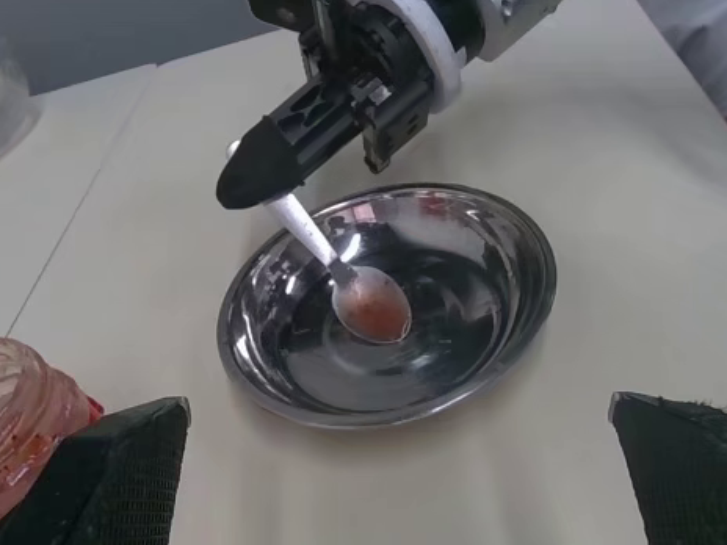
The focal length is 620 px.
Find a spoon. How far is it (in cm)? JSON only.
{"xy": [370, 303], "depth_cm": 26.6}
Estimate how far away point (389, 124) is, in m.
0.264
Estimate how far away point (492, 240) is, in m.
0.256
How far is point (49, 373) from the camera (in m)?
0.196
